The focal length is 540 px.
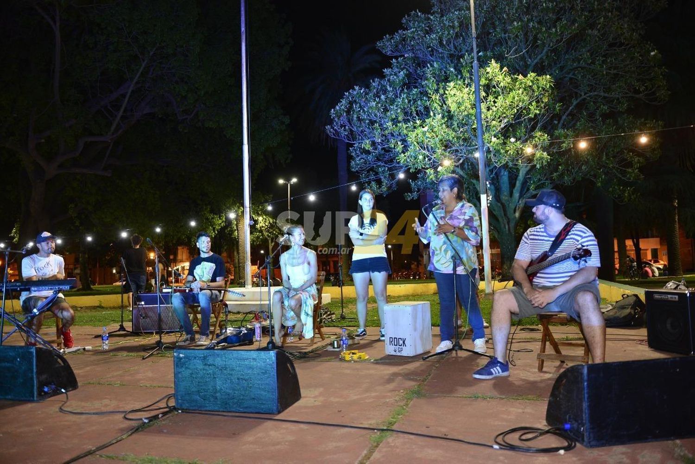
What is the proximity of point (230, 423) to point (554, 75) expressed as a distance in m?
14.7

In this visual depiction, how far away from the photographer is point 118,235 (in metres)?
22.0

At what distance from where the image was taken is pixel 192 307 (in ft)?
24.3

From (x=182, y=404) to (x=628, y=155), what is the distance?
52.9 ft

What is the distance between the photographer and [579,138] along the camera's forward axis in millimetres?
15312

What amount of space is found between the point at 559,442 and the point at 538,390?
1.18 m

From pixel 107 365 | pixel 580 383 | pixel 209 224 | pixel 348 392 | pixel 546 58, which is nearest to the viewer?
pixel 580 383

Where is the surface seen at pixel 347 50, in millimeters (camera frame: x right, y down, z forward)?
(-12, -9185, 27531)

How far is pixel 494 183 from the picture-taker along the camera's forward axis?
17.8 m

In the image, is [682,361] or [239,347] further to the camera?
[239,347]

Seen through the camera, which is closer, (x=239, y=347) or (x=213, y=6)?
(x=239, y=347)

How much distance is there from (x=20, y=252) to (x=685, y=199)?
2639cm

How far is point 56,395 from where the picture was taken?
4.21m

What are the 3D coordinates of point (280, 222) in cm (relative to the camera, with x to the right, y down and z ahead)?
(-371, -54, 3008)

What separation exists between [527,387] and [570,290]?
30.6 inches

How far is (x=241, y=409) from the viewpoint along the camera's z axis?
135 inches

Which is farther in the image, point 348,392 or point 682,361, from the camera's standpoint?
point 348,392

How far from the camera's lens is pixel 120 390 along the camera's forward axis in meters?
4.40

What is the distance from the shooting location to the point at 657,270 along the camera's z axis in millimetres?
27562

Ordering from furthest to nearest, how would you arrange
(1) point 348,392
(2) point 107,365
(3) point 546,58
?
(3) point 546,58 > (2) point 107,365 > (1) point 348,392

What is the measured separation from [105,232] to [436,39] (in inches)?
569

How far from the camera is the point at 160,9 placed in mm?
14961

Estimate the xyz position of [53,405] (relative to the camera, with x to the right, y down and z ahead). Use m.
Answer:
(-2.12, 1.25, 3.92)
